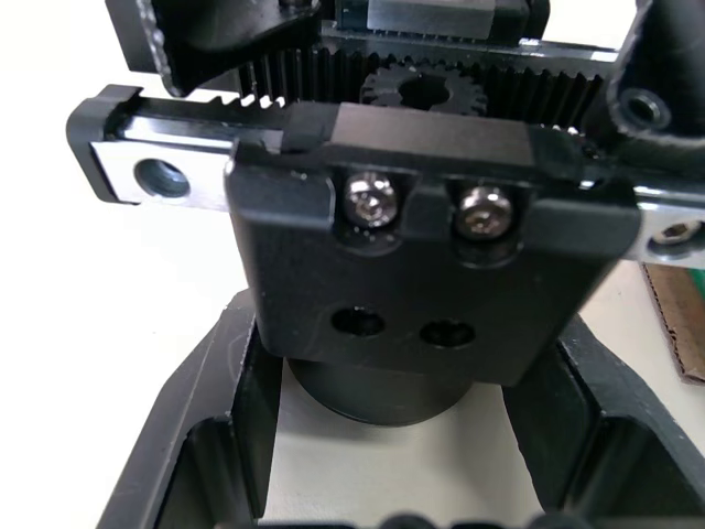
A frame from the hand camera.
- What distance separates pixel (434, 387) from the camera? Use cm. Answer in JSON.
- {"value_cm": 8.0}
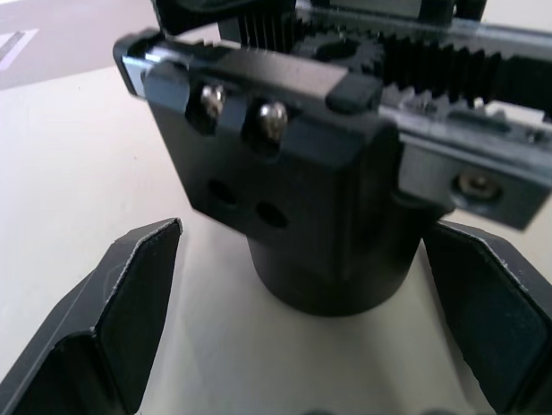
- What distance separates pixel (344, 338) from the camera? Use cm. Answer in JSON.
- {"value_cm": 9.1}
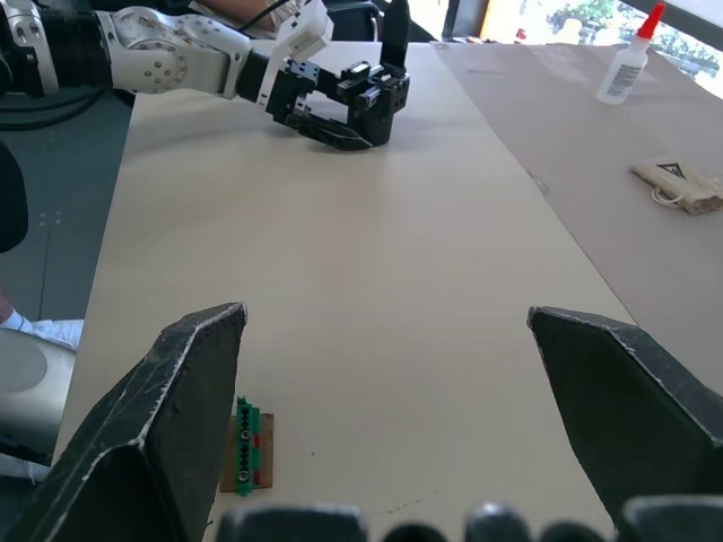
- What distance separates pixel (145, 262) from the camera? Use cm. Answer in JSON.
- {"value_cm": 31.9}
